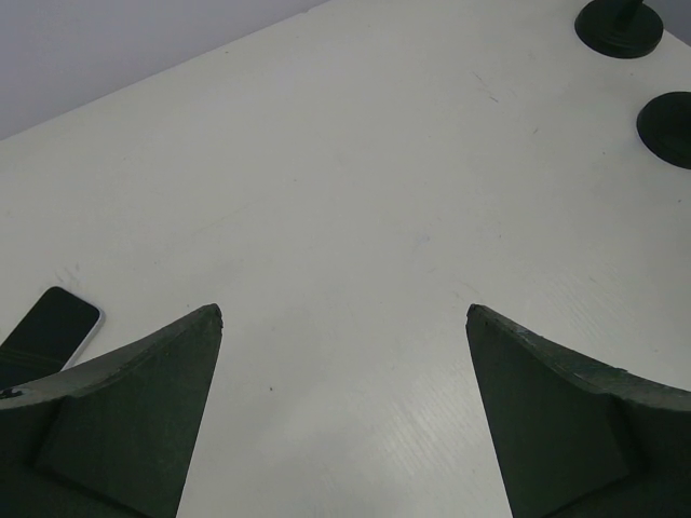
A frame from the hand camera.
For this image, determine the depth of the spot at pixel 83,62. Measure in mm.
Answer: ~501 mm
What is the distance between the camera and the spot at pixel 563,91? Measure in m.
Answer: ~0.542 m
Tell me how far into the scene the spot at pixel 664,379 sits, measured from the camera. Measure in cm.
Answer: ~38.8 cm
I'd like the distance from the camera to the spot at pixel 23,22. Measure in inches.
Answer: ~17.4 in
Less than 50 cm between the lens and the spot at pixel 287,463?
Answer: yes
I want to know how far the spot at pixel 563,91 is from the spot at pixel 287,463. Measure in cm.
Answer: ~54.5 cm
